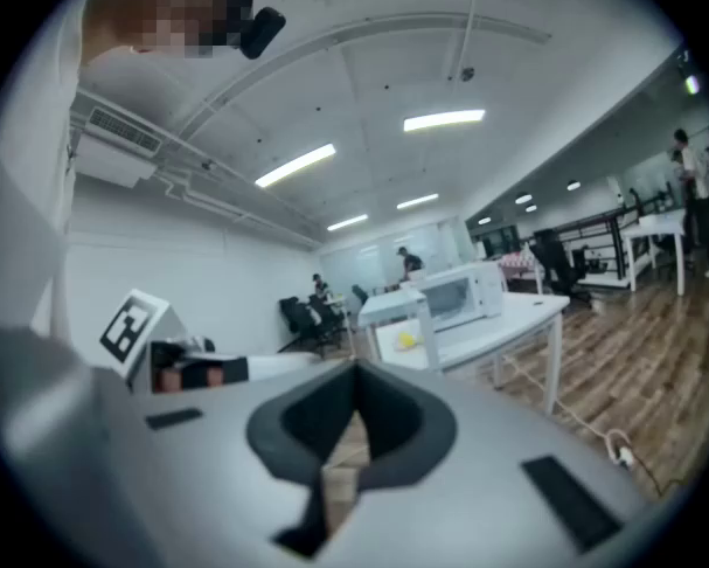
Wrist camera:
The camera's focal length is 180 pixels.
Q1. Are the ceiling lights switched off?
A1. No, the ceiling lights are on.

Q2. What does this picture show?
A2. A fisheye view past a gripper into a large white-walled room with a microwave on a white table, office chairs, a wood-look floor and a few people in the background.

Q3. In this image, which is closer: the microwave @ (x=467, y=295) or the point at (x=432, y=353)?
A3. point at (x=432, y=353)

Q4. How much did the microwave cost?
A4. Can't tell from the photo.

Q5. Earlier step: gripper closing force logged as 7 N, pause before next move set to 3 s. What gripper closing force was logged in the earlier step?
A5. 7 N

